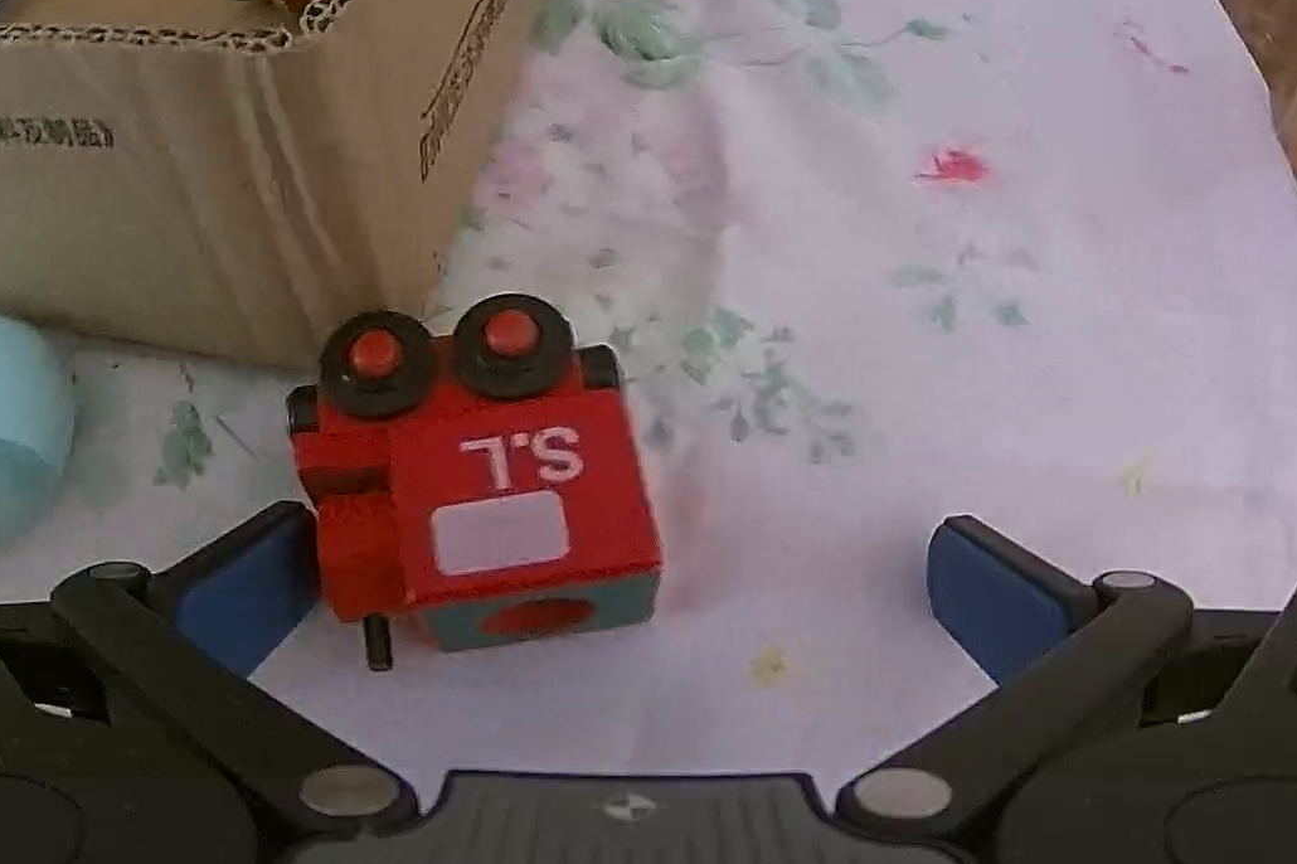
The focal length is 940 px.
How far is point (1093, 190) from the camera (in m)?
0.203
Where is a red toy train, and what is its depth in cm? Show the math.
Position in the image: (467, 470)
Endpoints: (314, 502), (634, 443)
Size in the image = sqrt((634 - 314)^2 + (502 - 443)^2) = 325 px
Actual size ≈ 4.8 cm
Distance from the camera = focal length * actual size / size in the image = 940 * 4.8 / 325 = 13.9 cm
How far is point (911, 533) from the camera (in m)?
0.151
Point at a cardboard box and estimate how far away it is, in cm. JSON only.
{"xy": [166, 163], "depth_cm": 12.1}
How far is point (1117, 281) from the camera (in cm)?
18.6
